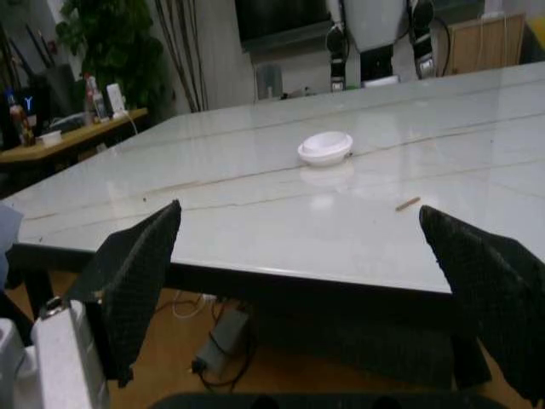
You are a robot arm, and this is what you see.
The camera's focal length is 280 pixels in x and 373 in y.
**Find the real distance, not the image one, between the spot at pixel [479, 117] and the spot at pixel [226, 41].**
approx. 253.5 centimetres

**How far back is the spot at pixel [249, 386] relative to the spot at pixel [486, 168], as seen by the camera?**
approx. 74.2 centimetres

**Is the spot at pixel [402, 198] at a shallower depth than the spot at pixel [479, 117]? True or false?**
true

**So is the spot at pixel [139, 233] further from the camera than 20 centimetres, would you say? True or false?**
false

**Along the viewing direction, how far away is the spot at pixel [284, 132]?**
approx. 66.2 centimetres

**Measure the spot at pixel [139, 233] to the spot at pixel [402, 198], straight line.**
approx. 31.3 centimetres

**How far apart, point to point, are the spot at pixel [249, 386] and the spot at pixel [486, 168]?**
approx. 100.1 centimetres

